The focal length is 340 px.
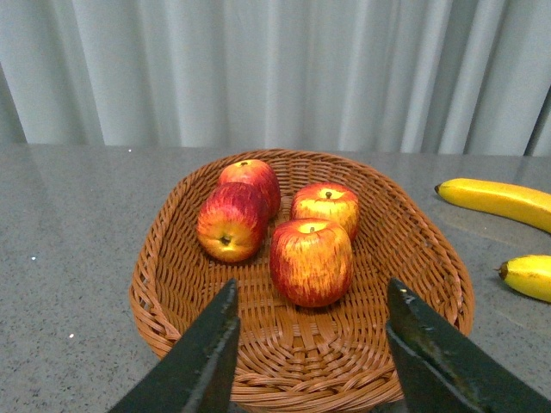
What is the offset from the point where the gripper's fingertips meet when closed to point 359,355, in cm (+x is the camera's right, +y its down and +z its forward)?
(5.1, 8.1, 14.1)

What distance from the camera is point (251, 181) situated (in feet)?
1.16

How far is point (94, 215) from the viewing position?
0.43 m

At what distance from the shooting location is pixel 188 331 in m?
0.07

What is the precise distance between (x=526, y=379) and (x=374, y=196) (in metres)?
0.20

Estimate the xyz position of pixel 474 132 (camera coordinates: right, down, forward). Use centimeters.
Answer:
(38.9, -15.5, 66.4)

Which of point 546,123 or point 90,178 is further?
point 546,123

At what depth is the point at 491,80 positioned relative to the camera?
615mm

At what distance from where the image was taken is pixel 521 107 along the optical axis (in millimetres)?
609

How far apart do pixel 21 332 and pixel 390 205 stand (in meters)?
0.34

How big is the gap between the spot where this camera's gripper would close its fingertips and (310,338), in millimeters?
172

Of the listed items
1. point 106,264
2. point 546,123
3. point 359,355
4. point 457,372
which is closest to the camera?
point 457,372

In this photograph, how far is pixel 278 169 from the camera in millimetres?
445

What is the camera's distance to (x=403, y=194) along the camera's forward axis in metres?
0.35

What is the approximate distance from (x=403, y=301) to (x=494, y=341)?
0.819ft

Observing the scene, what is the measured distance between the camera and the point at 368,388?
0.543 ft

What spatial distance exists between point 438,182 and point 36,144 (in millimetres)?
730

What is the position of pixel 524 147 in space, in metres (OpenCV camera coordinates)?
(0.474, -0.122, 0.646)

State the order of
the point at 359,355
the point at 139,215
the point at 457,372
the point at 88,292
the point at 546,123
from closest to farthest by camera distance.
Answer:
the point at 457,372 < the point at 359,355 < the point at 88,292 < the point at 139,215 < the point at 546,123

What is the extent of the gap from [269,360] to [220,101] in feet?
1.72

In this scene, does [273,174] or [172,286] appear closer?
[172,286]

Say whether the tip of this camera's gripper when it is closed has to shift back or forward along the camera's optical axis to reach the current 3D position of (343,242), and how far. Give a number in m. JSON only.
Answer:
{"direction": "forward", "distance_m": 0.162}

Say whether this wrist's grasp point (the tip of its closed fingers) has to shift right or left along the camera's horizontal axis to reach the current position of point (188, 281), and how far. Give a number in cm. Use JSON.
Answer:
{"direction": "left", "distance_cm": 8.1}

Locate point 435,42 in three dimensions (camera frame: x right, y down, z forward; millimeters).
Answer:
(266, -281, 566)

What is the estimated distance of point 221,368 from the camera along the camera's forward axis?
77 millimetres

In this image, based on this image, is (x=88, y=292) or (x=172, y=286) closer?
(x=172, y=286)

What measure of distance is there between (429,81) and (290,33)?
25.4 centimetres
